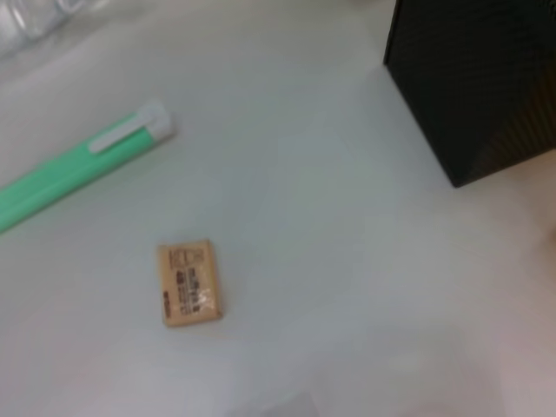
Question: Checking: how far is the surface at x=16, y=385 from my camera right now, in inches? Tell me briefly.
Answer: I'd estimate 8.1 in.

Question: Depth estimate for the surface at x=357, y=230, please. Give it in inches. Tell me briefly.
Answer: I'd say 8.6 in.

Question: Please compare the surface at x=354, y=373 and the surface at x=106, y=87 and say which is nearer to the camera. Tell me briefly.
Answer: Pretty sure it's the surface at x=354, y=373.

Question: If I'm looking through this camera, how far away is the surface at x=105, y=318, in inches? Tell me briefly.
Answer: Roughly 8.4 in from the viewpoint.

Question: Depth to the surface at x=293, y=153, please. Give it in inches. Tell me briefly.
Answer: Looks like 9.1 in.

